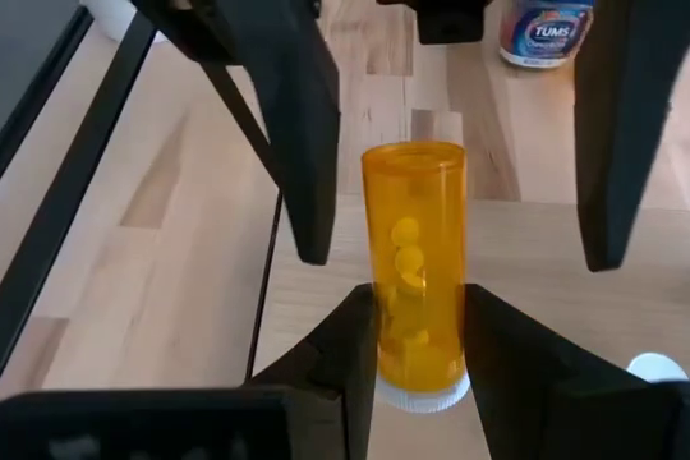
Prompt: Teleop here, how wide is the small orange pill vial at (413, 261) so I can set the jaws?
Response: ~2.2 cm

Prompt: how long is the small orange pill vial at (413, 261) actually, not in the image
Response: ~6.7 cm

